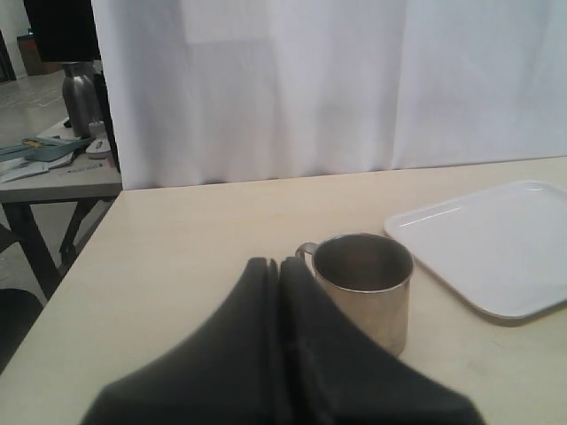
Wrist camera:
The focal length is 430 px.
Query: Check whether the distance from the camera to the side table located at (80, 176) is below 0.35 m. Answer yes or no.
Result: No
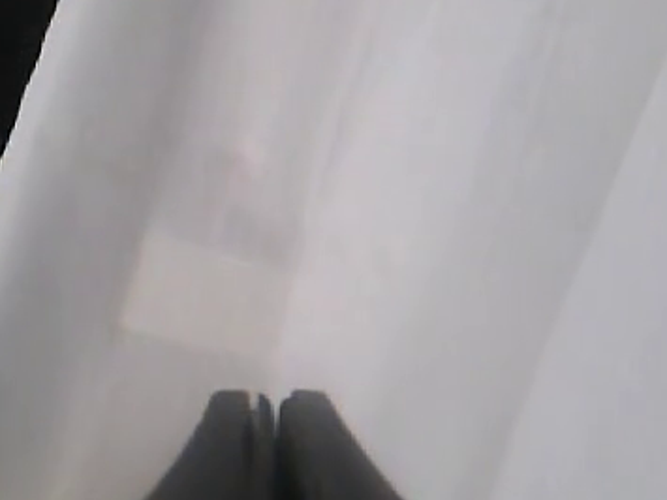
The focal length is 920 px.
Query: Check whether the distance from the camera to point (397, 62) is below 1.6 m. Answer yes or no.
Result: Yes
